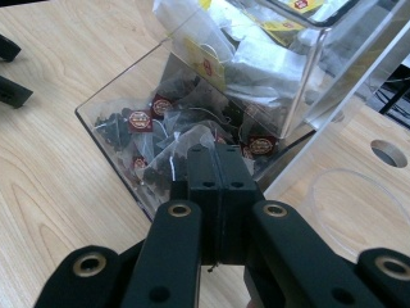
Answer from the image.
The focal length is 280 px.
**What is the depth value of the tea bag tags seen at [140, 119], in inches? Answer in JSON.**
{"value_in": 8.7}

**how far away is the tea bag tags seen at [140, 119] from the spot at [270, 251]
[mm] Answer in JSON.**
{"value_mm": 177}

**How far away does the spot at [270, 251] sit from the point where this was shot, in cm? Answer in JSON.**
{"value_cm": 6.3}

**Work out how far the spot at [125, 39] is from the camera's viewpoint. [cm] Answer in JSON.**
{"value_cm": 42.9}

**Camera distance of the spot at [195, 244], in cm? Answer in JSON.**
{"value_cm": 6.0}

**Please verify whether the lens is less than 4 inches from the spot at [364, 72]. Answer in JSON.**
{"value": false}

